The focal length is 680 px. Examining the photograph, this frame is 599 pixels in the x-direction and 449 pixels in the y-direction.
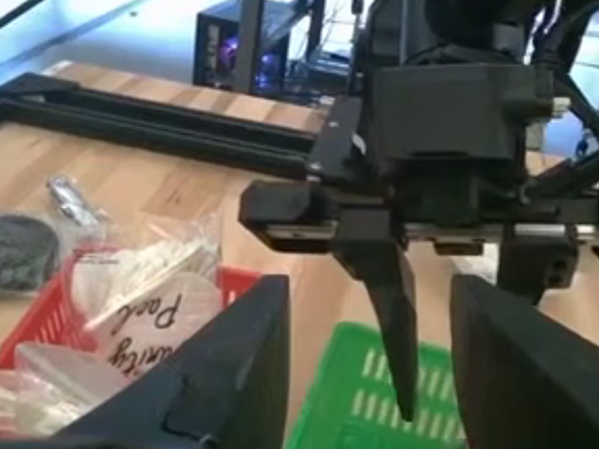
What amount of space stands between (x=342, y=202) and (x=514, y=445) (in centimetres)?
20.6

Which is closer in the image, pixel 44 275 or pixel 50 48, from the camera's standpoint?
pixel 44 275

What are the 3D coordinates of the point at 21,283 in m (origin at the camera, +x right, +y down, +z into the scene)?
(-0.175, 0.037, 0.434)

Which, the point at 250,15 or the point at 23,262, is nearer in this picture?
the point at 23,262

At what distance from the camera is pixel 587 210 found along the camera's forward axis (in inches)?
10.55

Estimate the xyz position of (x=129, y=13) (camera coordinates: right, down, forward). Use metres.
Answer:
(-0.985, -1.233, 3.887)

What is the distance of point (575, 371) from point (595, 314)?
467 mm

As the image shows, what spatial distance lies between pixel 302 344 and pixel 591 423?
37.4 cm

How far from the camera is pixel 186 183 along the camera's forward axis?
23.44 inches

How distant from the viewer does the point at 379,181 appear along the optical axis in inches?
10.64

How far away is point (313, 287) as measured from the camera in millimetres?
484

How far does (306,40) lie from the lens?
2768 millimetres

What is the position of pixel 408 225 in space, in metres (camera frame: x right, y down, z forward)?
(0.046, 0.000, 0.282)

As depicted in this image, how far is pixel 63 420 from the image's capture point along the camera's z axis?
10.00 inches

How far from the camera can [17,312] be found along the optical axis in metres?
0.42

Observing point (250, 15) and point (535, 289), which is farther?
point (250, 15)

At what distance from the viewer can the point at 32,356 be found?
26.0cm

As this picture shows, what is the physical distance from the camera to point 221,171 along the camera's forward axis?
624mm

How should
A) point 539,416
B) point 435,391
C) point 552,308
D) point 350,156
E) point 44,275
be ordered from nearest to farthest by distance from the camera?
point 539,416
point 350,156
point 435,391
point 44,275
point 552,308

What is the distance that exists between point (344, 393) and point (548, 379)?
297mm

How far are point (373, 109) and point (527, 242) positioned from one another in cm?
7.9

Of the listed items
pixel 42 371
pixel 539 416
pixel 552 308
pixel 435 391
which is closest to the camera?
pixel 539 416

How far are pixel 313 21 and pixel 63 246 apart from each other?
241.3 cm
